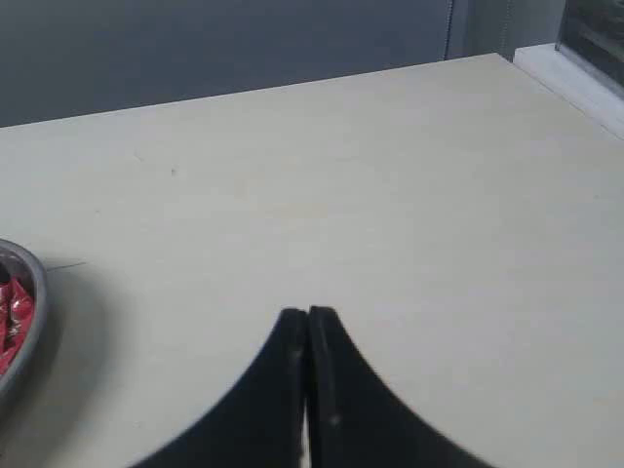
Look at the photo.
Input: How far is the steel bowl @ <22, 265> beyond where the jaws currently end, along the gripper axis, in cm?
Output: 22.4 cm more.
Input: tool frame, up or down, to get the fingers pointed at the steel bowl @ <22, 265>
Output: You'd move down.
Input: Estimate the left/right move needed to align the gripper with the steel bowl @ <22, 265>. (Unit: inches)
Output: 8.3 in to the left, roughly.
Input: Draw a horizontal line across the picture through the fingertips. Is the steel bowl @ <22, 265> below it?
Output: No.
